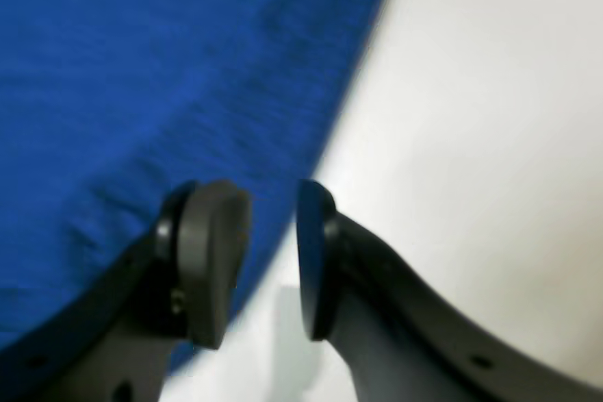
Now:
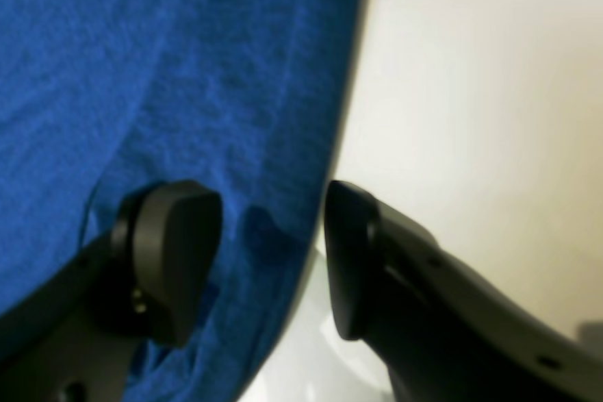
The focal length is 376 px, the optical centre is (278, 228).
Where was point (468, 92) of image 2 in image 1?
[415, 217]
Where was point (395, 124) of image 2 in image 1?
[374, 219]
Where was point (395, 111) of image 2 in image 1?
[375, 212]
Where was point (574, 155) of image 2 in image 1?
[454, 266]
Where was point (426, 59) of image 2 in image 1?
[399, 191]
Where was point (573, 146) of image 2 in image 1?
[454, 261]
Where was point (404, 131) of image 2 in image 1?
[377, 225]
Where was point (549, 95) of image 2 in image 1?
[450, 233]
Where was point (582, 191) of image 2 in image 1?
[453, 284]
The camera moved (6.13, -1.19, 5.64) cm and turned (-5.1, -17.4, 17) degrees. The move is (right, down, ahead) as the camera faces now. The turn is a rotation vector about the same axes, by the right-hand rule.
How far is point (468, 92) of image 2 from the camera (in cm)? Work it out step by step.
Same point in image 1: (415, 217)
Lens distortion: small
Without the rotation = (415, 217) rotated by (5.1, 17.4, -17) degrees = (549, 112)
Disparity in x = 549 - 468 = 81 px
Pixels from centre = 549 - 278 = 271 px
Depth = (focal length * move right - pixels from centre * move ahead) / disparity = (376 * 6.13 - 271 * 5.64) / 81 = (2304.88 - 1528.44) / 81 = 776.44 / 81 = 9.6 cm
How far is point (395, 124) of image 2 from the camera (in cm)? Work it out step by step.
Same point in image 1: (374, 219)
Lens distortion: small
Without the rotation = (374, 219) rotated by (5.1, 17.4, -17) degrees = (497, 132)
Disparity in x = 497 - 395 = 102 px
Pixels from centre = 497 - 278 = 219 px
Depth = (focal length * move right - pixels from centre * move ahead) / disparity = (376 * 6.13 - 219 * 5.64) / 102 = (2304.88 - 1235.16) / 102 = 1069.72 / 102 = 10.5 cm
